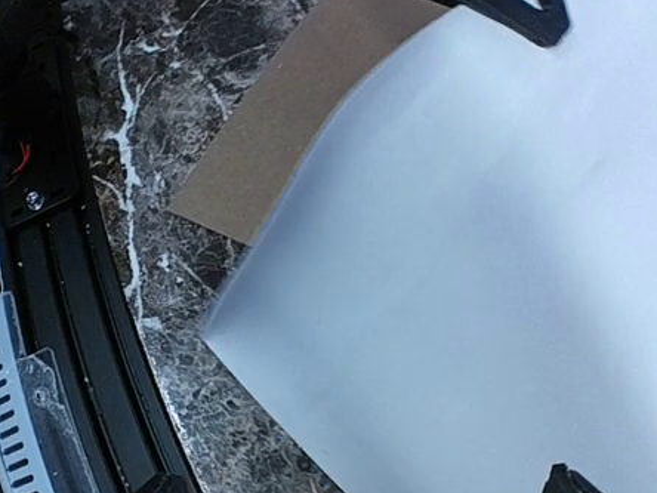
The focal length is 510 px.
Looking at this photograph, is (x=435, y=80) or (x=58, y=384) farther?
(x=58, y=384)

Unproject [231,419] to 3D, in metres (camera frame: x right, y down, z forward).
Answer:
(-0.057, 0.099, 0.277)

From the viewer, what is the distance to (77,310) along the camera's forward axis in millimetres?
302

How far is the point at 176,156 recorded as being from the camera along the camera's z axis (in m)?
0.35

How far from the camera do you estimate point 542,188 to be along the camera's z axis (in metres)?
0.19

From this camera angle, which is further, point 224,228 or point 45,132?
point 45,132

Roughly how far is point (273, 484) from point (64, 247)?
0.21 metres

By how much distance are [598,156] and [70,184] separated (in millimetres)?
333

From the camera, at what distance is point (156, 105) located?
37.3 cm

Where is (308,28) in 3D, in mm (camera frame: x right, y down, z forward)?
(-19, -183, 401)

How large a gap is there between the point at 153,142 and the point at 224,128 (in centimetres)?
5.6

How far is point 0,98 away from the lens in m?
0.30

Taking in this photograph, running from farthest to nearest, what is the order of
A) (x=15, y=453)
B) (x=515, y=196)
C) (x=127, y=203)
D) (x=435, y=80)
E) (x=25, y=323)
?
(x=127, y=203)
(x=25, y=323)
(x=15, y=453)
(x=515, y=196)
(x=435, y=80)

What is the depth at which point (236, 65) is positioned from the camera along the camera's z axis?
15.35 inches

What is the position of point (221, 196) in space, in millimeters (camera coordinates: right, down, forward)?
(-72, -34, 335)

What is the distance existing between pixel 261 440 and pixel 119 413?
3.46 inches

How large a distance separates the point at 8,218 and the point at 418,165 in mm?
303

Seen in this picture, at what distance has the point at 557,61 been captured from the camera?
0.588 feet

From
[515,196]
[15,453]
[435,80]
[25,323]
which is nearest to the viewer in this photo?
[435,80]

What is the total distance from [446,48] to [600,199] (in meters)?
0.10

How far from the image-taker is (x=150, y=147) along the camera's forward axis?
1.168 ft

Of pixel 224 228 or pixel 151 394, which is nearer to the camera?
pixel 151 394

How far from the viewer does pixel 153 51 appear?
400 mm
